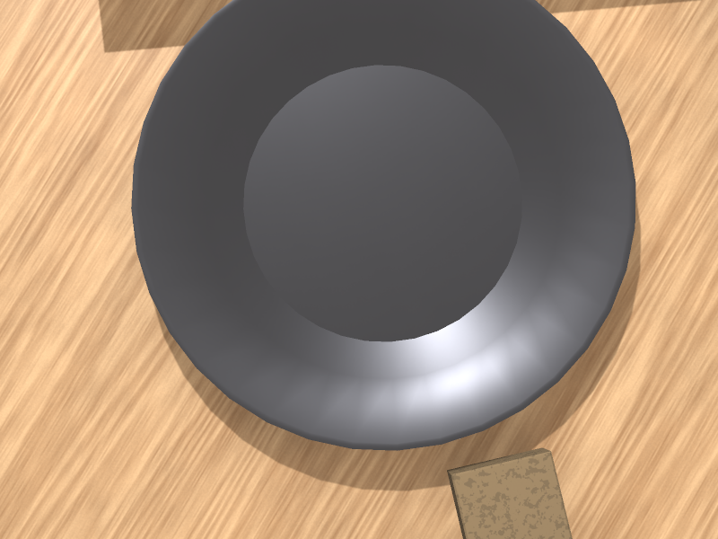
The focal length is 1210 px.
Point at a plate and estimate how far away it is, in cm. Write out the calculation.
Pixel: (383, 212)
Opposite edges: (133, 225), (634, 225)
Span in the image = 634 - 133 = 501 px
True span: about 21.9 cm
Distance = focal length * true span / span in the image = 1210 * 21.9 / 501 = 52.9 cm
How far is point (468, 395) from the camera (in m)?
0.531
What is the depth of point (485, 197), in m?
0.551
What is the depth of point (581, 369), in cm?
54.9
